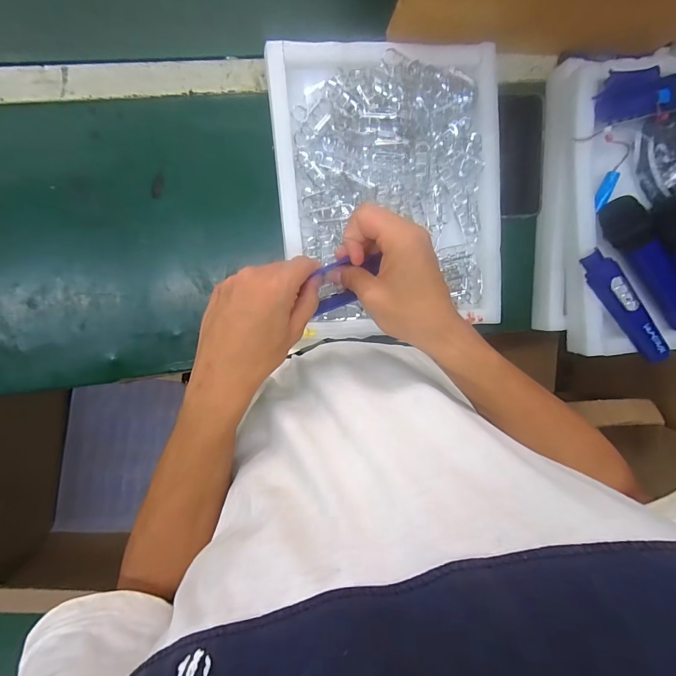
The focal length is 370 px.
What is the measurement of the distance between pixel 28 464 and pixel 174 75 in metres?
0.959

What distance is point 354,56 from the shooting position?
455 millimetres

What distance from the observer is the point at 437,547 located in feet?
0.566

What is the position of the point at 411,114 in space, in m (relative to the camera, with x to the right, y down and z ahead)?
(0.092, -0.280, 0.464)

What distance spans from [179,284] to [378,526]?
42.3cm

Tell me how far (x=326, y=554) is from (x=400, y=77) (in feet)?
1.681

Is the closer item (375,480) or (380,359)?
(375,480)

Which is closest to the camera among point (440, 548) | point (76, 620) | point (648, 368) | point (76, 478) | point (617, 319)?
point (440, 548)

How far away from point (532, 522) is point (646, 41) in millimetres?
688

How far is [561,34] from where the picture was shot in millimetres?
486

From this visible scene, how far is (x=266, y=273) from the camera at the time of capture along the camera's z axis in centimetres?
27.4

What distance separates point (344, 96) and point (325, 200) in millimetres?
123

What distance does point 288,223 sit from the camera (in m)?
0.464

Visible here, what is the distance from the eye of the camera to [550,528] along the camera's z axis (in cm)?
16.5

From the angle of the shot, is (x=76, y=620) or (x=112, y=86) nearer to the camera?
(x=76, y=620)

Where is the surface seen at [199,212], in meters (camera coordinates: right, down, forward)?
(-0.185, -0.167, 0.494)

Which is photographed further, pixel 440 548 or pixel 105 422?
pixel 105 422

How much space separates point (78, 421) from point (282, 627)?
109.2cm

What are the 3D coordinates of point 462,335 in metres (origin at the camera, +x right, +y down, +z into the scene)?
(0.096, -0.002, 0.286)

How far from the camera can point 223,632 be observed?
160 mm

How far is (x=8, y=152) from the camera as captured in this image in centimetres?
45.6

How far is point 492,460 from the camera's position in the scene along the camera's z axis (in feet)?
0.691

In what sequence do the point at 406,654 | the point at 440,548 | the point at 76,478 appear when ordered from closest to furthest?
the point at 406,654 < the point at 440,548 < the point at 76,478
